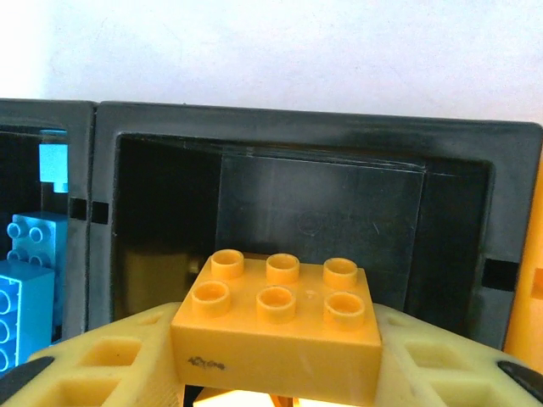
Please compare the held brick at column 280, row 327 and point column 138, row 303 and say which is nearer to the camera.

The held brick at column 280, row 327 is closest.

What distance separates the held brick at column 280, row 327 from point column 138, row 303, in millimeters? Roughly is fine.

Looks like 68 mm.

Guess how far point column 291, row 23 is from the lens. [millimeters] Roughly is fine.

I'd estimate 161 mm.

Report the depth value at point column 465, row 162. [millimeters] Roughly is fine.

Close to 78 mm.

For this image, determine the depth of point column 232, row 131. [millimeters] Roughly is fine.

Somewhere near 92 mm.

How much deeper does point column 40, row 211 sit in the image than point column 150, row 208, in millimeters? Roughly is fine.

Point column 40, row 211 is farther by 85 mm.

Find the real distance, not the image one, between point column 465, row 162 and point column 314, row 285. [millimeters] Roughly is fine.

~48 mm

